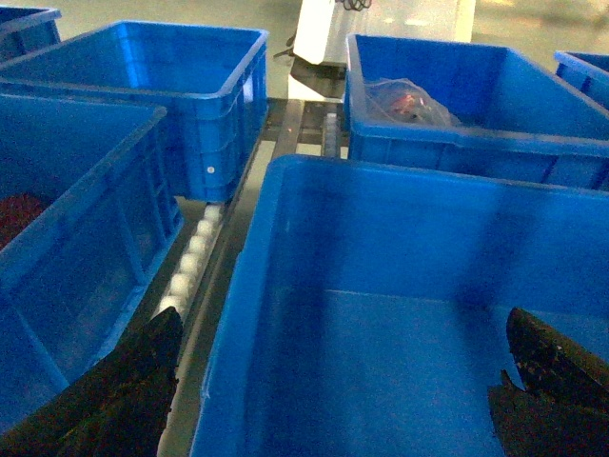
Find the depth of pixel (517,174). In inches, please. Answer: 18.5 inches
Estimate the real-world distance between pixel (35,43) and pixel (219,386). In inches, please. Answer: 35.6 inches
closest to cam between pixel (322,224) and pixel (219,386)? Answer: pixel (219,386)
I want the one farther from the camera, pixel (326,374) or pixel (402,137). Answer: pixel (402,137)
I'm checking: pixel (244,99) further than 60 inches from the camera? Answer: no
Measure the straight-line distance from pixel (402,137) to pixel (244,99). In inches, please. Answer: 11.7 inches
Where along the depth axis is pixel (35,43), counting from the camera? In inches, please. Answer: 30.0 inches
Next, the distance between pixel (322,224) and pixel (326,374). In inches, please. Answer: 5.7 inches
